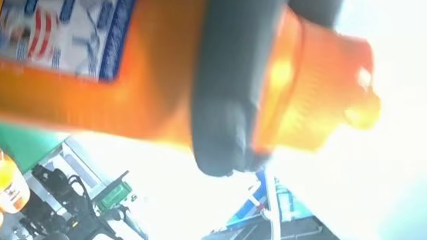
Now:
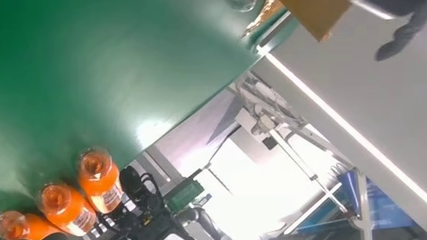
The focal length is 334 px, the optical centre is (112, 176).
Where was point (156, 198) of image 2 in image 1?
[83, 200]
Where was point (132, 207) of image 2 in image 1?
[61, 210]
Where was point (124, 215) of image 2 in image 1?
[52, 218]
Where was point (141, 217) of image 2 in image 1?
[70, 220]
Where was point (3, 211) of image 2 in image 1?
out of view
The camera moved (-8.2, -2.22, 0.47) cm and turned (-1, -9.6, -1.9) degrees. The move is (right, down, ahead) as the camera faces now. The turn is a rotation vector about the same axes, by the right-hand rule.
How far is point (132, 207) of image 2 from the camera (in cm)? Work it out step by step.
Same point in image 1: (61, 210)
Lens distortion: small
Without the rotation = (61, 210) rotated by (1, 9.6, 1.9) degrees = (116, 203)
Shift in x = 116 - 132 = -16 px
Pixels from centre = 116 - 112 = 4 px
Depth = (focal length * move right - pixels from centre * move ahead) / shift = (334 * (-8.2) - 4 * 0.47) / (-16) = (-2738.8 - 1.88) / (-16) = -2740.68 / (-16) = 171.3 cm
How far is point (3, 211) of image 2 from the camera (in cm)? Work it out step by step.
Same point in image 1: out of view, so can't triangulate
Depth by eye: about 54.9 cm
